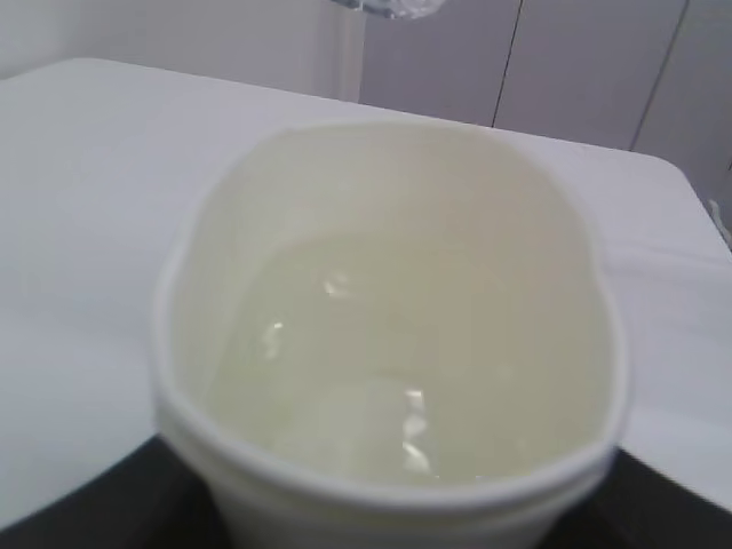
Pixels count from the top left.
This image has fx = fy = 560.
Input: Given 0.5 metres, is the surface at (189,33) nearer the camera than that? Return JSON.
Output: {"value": false}
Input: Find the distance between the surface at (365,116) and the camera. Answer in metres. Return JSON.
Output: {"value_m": 0.491}
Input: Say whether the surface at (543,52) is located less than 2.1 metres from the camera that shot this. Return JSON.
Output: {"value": true}
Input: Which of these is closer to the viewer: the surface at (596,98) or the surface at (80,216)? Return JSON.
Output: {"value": "surface at (80,216)"}
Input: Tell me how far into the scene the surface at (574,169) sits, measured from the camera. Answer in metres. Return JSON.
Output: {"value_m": 0.431}
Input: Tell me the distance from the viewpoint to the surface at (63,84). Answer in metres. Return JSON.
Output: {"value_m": 0.481}
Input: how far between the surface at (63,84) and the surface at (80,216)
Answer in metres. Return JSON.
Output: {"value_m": 0.238}
